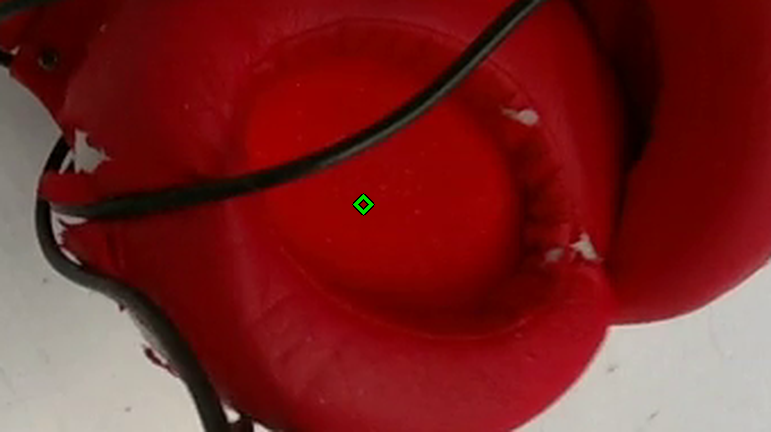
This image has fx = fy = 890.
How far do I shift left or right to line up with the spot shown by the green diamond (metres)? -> 0.014 meters to the right
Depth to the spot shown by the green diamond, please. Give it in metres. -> 0.121 meters
